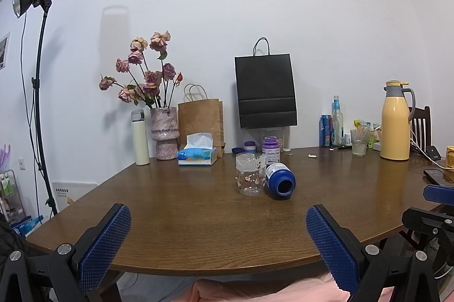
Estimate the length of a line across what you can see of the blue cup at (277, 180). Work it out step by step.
Actual span ~ 6.4 cm
Edge pixels: (266, 181), (295, 179)
Span in pixels = sqrt((295 - 266)**2 + (181 - 179)**2) = 29 px
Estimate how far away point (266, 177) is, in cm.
47.7
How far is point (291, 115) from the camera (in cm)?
85.7
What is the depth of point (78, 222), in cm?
34.3
